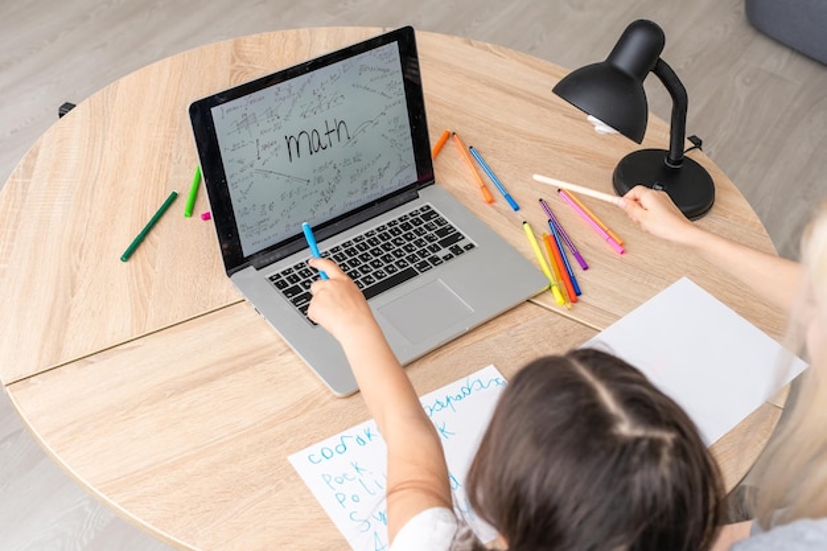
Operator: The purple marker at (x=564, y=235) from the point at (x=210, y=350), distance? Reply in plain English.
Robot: Just about 0.49 meters.
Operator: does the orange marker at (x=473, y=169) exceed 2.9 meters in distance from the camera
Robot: no
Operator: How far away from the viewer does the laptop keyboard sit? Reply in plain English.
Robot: Depth: 1.82 meters.
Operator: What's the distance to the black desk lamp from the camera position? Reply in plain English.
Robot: I'd estimate 1.77 meters.
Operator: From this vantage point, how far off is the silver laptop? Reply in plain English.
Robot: Looks like 1.85 meters.
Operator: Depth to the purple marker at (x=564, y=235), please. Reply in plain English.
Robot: About 1.87 meters.
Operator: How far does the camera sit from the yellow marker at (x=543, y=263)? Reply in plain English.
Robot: I'd say 1.83 meters.
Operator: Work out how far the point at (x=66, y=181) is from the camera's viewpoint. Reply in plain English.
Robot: I'd estimate 1.90 meters.
